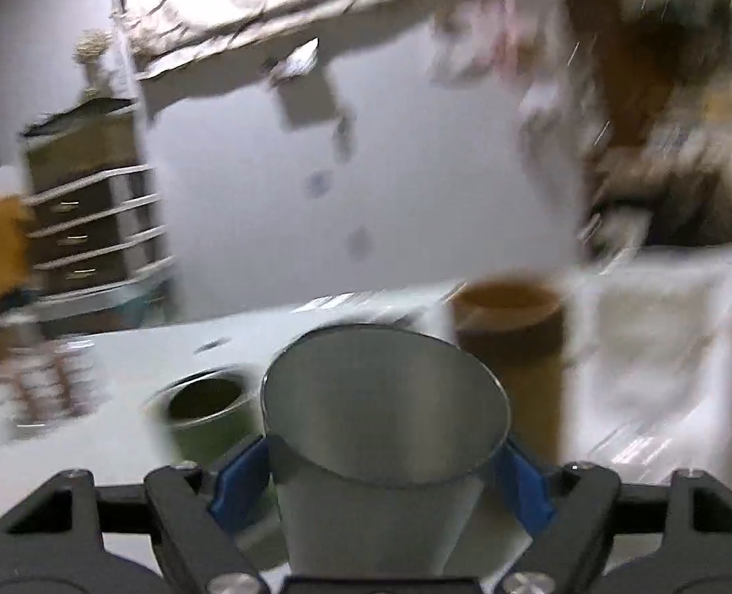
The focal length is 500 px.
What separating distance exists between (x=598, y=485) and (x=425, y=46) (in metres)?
1.261

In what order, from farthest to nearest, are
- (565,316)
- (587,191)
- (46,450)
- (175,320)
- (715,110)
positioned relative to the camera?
1. (715,110)
2. (175,320)
3. (587,191)
4. (46,450)
5. (565,316)

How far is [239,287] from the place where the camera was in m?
1.415

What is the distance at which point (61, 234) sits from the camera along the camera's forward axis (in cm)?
118.5

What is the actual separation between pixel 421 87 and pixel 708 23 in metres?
2.420

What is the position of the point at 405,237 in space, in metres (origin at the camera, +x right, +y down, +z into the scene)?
(0.102, -0.156, 1.310)

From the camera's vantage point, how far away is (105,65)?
120.5 centimetres

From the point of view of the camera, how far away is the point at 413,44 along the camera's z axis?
1.149 meters

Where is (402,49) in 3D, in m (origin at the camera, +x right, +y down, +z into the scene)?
(0.086, -0.624, 1.157)

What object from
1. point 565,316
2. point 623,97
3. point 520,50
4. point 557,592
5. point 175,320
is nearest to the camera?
point 557,592

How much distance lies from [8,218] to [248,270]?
0.891m

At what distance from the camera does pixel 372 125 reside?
1234mm

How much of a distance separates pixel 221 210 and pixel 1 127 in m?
0.950

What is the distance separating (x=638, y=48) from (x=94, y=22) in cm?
327.1

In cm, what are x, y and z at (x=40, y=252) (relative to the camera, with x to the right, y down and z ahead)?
(-92.6, -13.5, 121.0)

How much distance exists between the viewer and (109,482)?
1.209 feet

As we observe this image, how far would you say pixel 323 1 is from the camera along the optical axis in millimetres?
1106

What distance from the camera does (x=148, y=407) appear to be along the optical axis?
0.499m

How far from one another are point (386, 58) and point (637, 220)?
762mm

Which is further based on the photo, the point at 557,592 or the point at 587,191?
the point at 587,191

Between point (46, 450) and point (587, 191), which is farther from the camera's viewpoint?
point (587, 191)

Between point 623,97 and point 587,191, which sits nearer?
point 587,191

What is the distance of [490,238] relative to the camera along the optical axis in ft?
4.183
